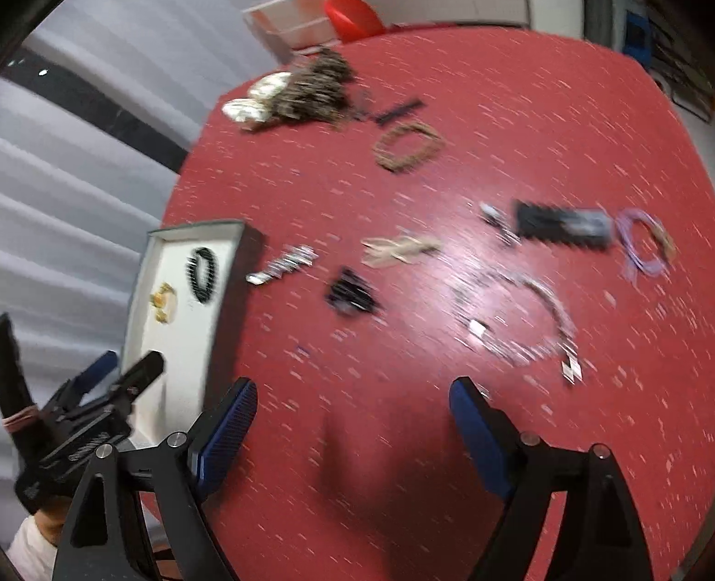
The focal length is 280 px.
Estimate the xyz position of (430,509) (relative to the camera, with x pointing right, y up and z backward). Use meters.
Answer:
(0.052, -0.150, -0.147)

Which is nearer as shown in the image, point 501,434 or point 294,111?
point 501,434

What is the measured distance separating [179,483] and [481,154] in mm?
266

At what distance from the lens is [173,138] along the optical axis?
0.528m

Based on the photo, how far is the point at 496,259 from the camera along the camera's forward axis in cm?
17.6

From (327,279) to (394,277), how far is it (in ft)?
0.174

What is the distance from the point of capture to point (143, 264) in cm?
30.5

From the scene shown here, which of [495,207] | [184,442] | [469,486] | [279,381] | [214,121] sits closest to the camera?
[184,442]

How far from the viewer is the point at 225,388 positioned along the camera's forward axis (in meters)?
0.222

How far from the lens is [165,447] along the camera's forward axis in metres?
0.061

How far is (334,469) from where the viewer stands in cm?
17.9

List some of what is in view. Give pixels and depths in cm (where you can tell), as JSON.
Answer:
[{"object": "red table", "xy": [521, 107], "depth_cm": 19.4}, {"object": "beige clip", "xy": [399, 248], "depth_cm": 20.2}, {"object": "dark barrette", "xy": [562, 222], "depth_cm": 15.7}, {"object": "silver clip", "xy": [284, 263], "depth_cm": 23.1}, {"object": "clear bead bracelet", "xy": [516, 314]}, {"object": "braided brown band", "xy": [408, 146]}]

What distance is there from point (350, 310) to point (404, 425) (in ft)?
0.289

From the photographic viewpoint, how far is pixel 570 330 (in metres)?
0.146

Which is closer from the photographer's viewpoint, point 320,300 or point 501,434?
point 501,434

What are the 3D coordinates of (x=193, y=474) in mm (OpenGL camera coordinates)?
(-46, -52, -57)

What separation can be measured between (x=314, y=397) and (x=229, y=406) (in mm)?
120

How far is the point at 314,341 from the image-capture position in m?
0.211
